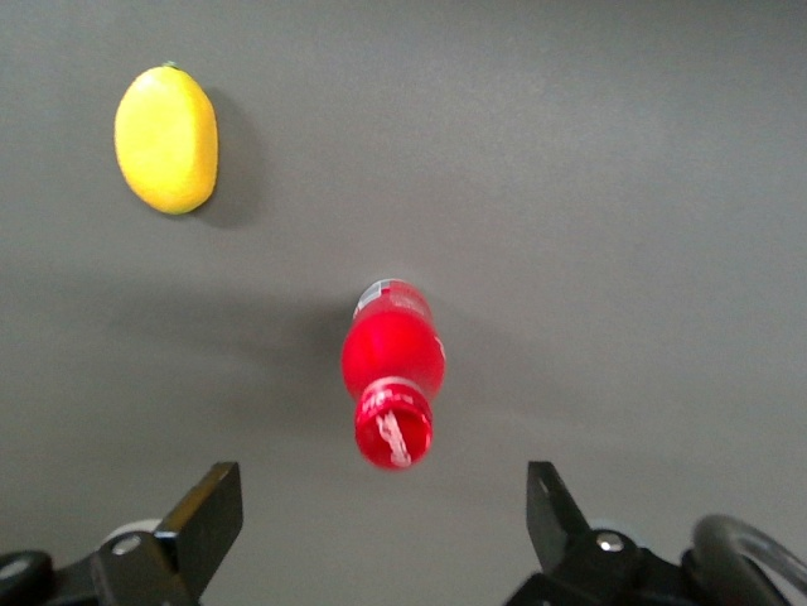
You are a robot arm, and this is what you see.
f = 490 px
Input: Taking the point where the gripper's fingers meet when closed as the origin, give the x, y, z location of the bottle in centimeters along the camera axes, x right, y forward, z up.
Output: (0.3, 4.1, 2.7)
